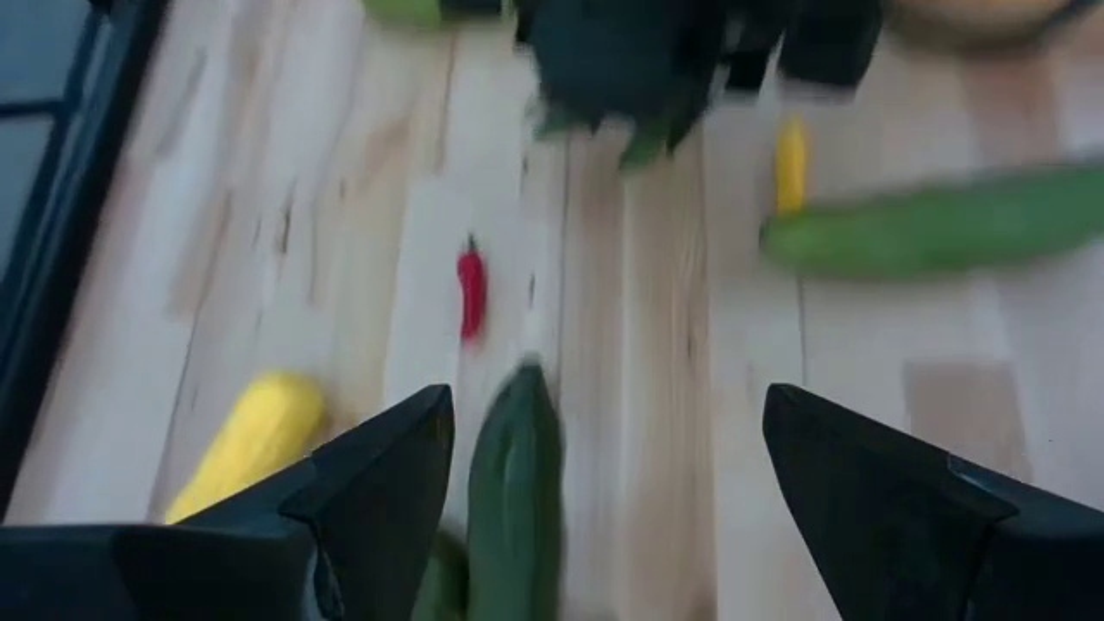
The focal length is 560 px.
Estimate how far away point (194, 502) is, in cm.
27.1
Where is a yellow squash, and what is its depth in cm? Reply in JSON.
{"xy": [252, 435], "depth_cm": 27.1}
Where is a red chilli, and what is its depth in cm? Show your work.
Position in the image: (470, 290)
Edge pixels: (471, 235), (471, 344)
Apparent span = 344 − 235 = 109 px
Real span ≈ 6.4 cm
Depth = focal length × real span / apparent span = 560 × 6.4 / 109 = 32.9 cm
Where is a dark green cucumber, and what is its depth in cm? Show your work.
Position in the image: (516, 475)
Edge pixels: (470, 488), (561, 488)
Apparent span = 561 − 470 = 91 px
Real span ≈ 4.3 cm
Depth = focal length × real span / apparent span = 560 × 4.3 / 91 = 26.5 cm
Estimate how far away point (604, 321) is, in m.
0.294
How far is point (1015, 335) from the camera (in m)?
0.256
